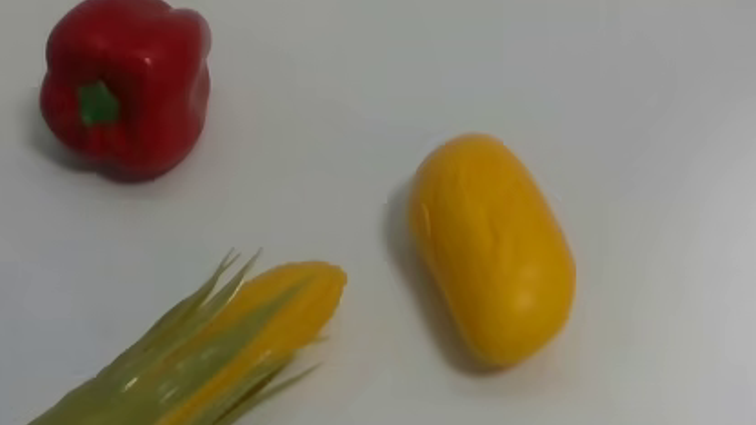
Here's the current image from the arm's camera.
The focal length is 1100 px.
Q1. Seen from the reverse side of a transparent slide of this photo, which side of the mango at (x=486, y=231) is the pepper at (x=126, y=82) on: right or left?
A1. right

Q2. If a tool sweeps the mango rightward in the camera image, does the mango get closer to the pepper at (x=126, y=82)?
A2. no

